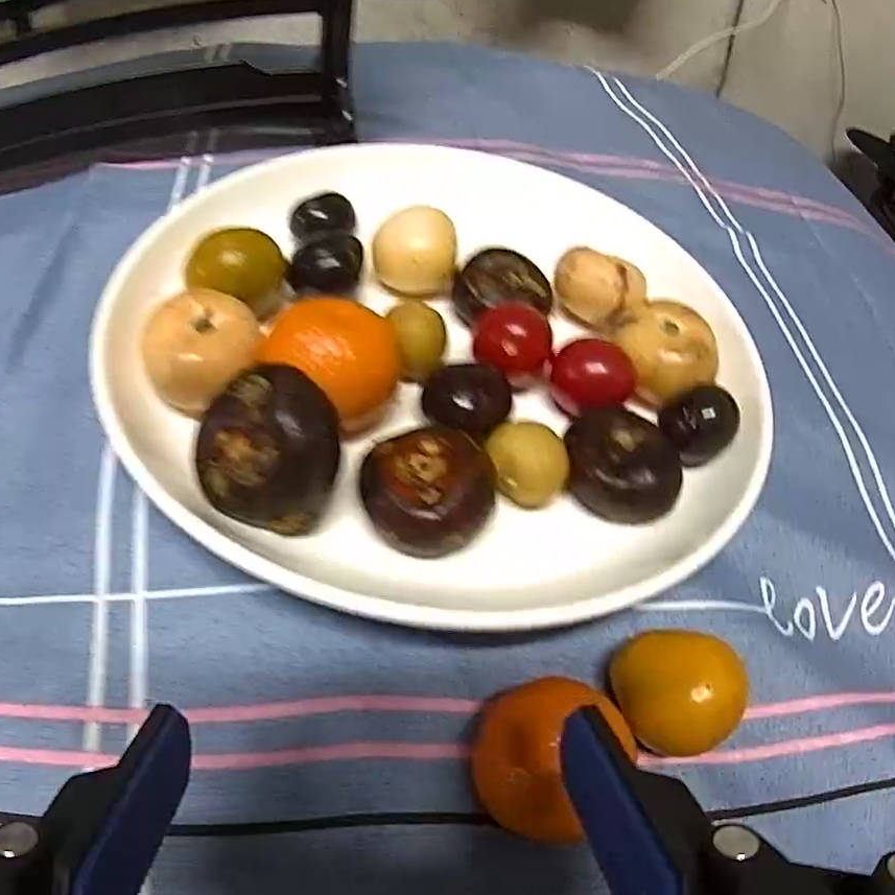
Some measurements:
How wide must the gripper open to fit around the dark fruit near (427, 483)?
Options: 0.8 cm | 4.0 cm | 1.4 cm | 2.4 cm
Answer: 4.0 cm
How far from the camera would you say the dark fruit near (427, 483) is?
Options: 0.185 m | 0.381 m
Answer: 0.185 m
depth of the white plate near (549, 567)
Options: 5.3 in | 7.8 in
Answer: 7.8 in
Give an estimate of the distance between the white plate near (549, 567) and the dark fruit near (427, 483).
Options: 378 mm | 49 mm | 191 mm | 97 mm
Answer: 49 mm
